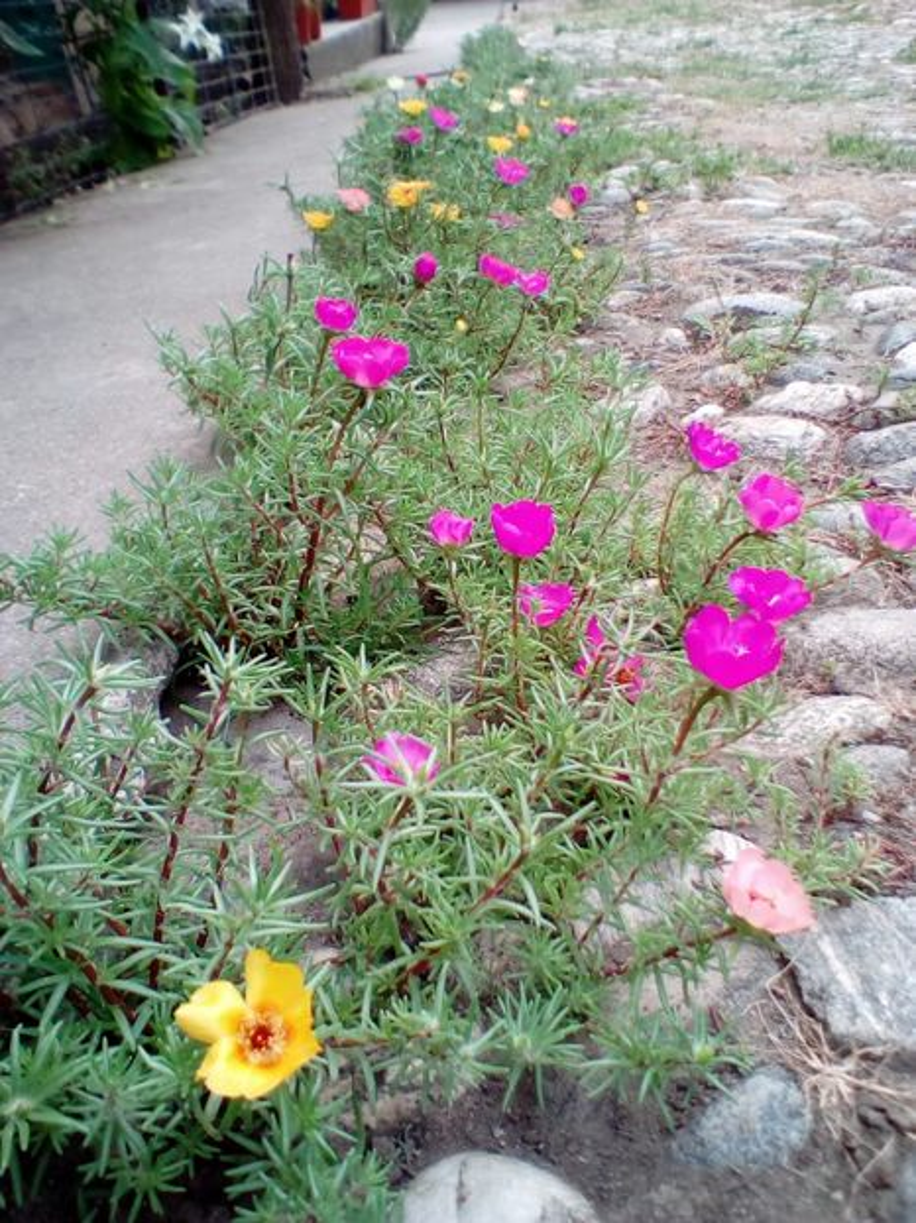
With the gripper opened to 8.5 cm, will the pink flower located at x=732, y=647 fit between the fingers? Answer: yes
